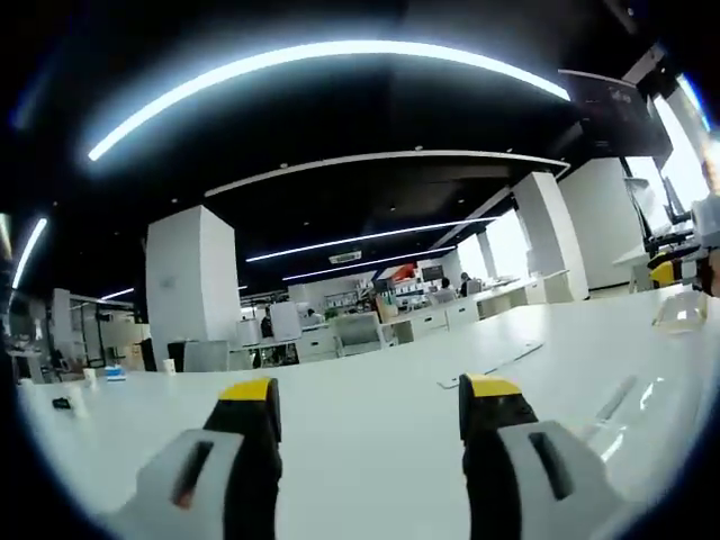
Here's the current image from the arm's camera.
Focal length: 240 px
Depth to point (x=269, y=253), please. 186.7 in.
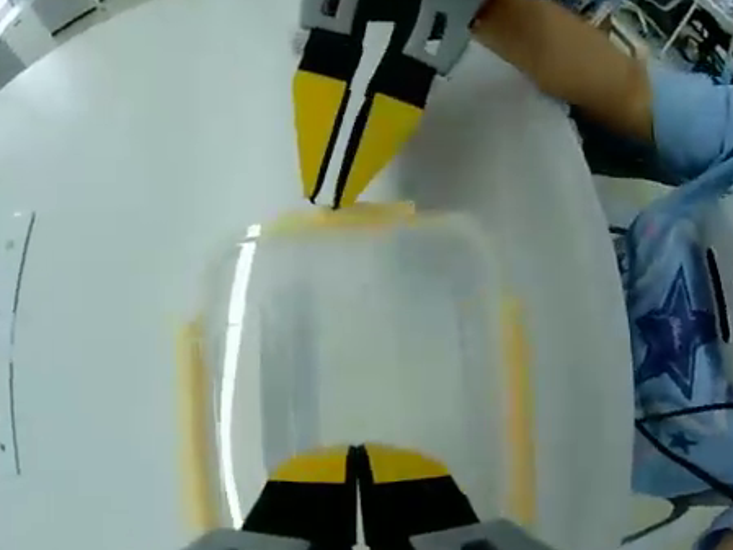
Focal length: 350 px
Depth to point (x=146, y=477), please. 7.0 in.
